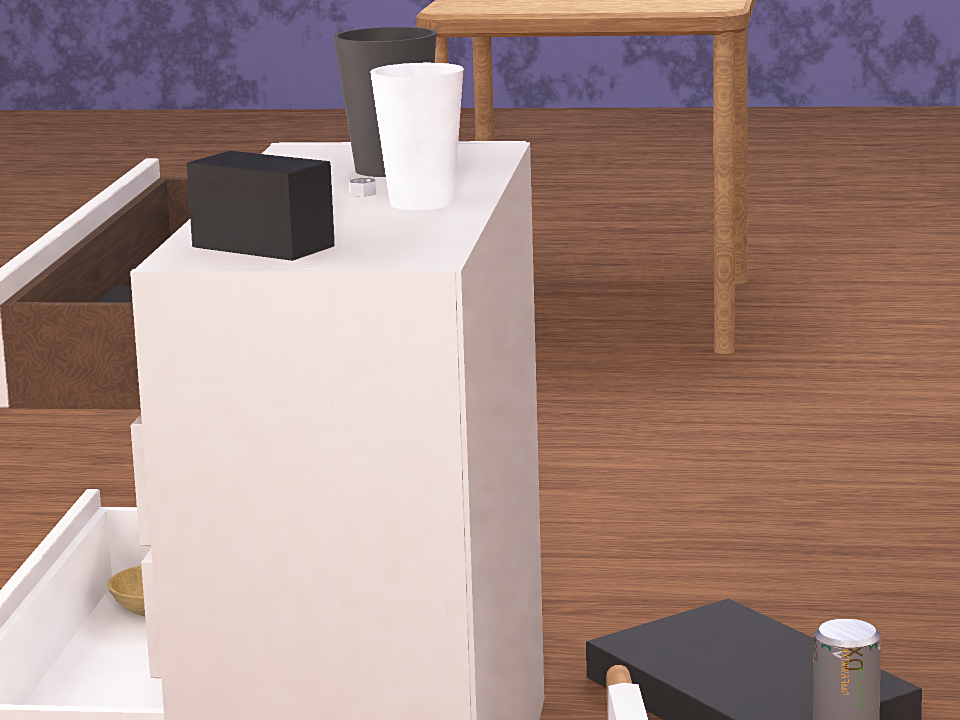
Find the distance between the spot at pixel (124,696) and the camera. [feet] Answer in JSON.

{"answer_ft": 6.0}

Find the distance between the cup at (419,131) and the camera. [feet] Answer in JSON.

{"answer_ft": 5.4}

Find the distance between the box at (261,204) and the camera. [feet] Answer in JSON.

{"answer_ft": 5.0}

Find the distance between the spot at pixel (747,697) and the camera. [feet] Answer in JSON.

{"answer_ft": 6.4}

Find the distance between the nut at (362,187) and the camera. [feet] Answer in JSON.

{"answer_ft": 5.6}

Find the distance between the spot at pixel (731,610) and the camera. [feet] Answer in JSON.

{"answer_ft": 7.0}

